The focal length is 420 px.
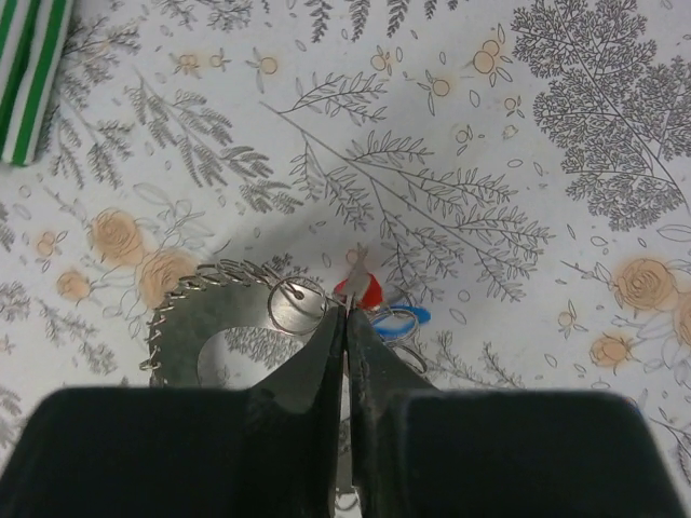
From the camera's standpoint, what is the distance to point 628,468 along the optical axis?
1.19 inches

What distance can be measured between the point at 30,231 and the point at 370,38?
0.211 metres

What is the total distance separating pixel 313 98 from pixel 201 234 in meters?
0.093

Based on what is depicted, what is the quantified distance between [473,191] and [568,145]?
0.053 metres

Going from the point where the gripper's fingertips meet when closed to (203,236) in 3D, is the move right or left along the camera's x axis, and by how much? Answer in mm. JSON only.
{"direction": "left", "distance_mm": 78}

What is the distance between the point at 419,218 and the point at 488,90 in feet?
0.238

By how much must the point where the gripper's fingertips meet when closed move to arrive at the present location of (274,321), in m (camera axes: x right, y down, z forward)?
(-0.037, 0.011, 0.067)

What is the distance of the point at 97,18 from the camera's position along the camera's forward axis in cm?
21.6

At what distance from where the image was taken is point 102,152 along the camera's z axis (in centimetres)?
22.4

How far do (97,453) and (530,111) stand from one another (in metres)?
0.230

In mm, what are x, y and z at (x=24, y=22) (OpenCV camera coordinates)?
(-159, -118, 205)

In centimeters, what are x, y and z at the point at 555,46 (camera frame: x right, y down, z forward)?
(10.2, -10.8, 20.7)

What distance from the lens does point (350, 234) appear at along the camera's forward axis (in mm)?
223

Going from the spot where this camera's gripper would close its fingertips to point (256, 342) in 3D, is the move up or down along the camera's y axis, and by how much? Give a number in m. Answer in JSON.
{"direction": "down", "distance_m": 0.025}

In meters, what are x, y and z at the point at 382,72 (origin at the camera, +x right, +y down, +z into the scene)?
(0.017, -0.097, 0.213)

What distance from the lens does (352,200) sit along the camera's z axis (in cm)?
22.1

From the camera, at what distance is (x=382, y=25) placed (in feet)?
0.688

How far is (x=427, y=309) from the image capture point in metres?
0.226

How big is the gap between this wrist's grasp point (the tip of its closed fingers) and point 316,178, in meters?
0.096

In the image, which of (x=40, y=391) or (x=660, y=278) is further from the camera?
(x=40, y=391)

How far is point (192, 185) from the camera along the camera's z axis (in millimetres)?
224

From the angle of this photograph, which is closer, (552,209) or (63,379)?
(552,209)

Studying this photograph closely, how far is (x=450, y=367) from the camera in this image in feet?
0.751

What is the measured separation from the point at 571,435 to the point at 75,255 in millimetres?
263
